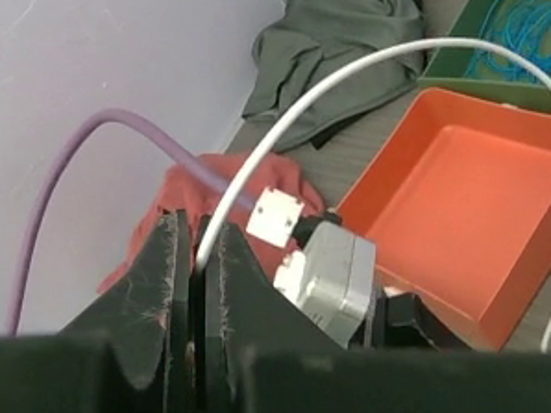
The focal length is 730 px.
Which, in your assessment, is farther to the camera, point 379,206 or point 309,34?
point 309,34

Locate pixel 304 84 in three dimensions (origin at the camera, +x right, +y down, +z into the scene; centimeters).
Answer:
(3.4, -14.8, 87.5)

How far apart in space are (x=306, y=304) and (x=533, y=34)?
0.604m

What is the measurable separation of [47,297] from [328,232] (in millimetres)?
674

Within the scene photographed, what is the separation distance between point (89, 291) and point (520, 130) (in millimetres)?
548

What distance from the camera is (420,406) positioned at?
0.034 m

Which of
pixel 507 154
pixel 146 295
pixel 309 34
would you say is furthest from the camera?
pixel 309 34

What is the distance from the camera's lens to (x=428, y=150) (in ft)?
2.484

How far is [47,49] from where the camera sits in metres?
0.803

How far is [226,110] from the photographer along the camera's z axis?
1.012 metres

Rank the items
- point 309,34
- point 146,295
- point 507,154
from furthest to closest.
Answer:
point 309,34, point 507,154, point 146,295

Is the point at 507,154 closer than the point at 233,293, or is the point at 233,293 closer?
the point at 233,293

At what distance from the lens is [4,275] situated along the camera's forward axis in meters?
0.831

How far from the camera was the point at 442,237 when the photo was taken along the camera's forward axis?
0.695 meters

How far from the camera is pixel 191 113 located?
969 millimetres

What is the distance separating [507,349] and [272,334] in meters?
0.564

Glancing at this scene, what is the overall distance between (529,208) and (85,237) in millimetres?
519

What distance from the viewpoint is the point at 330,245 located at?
0.277 meters

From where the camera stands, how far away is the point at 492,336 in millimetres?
593

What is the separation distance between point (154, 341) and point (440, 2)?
0.870 metres

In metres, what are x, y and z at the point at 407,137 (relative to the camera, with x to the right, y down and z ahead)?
(0.131, -0.069, 0.734)

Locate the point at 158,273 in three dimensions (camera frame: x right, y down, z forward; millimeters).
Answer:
(-17, 10, 107)

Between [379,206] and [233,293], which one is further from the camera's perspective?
[379,206]
